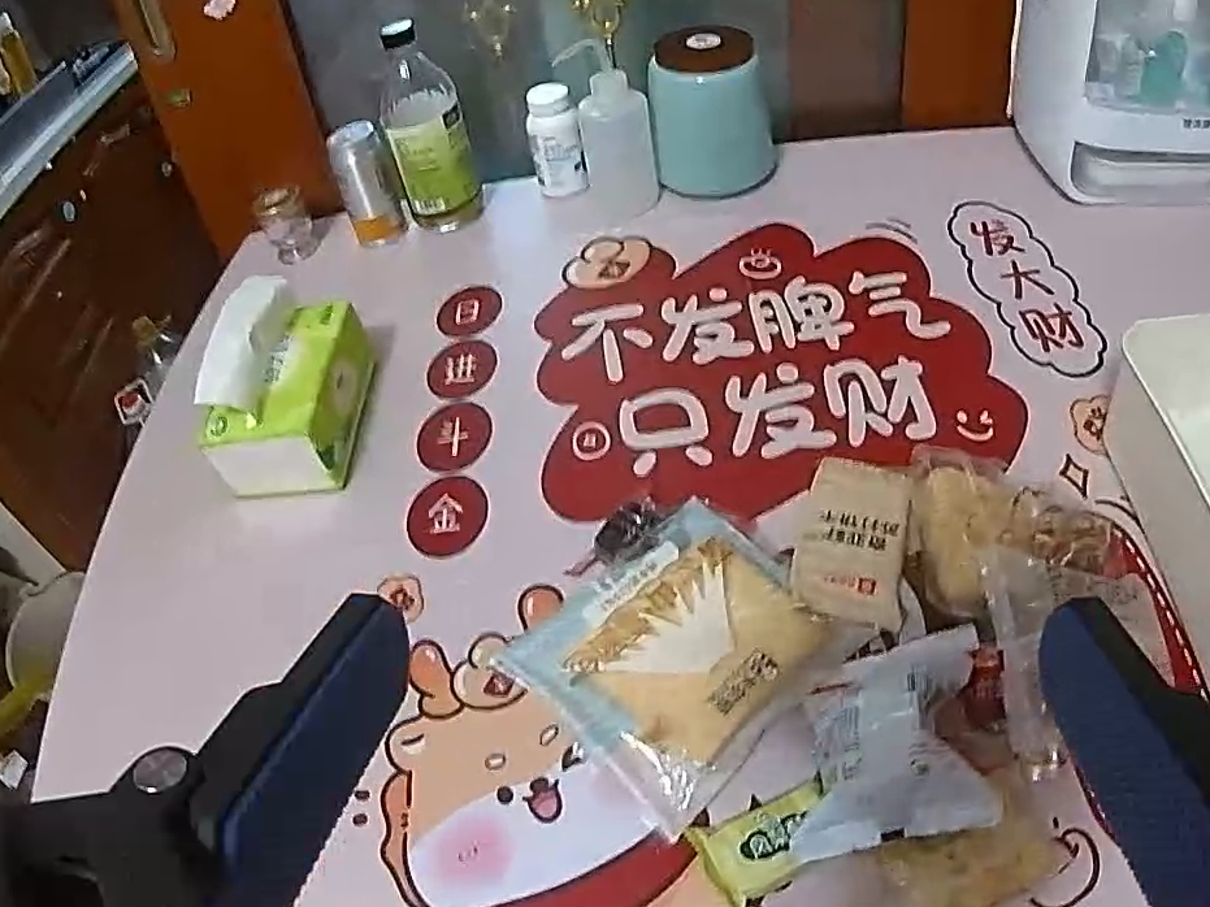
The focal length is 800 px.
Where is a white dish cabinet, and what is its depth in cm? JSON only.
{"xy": [1163, 35], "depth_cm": 58.5}
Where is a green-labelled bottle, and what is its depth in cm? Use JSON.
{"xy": [428, 137], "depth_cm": 64.5}
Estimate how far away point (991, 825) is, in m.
0.31
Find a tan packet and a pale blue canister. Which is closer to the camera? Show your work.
Tan packet: pixel (853, 542), depth ≈ 42.5 cm
Pale blue canister: pixel (712, 109), depth ≈ 65.5 cm
Compare the depths: 42.5 < 65.5
Closer to the camera: tan packet
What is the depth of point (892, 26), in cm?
74.9
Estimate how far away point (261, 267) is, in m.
0.71
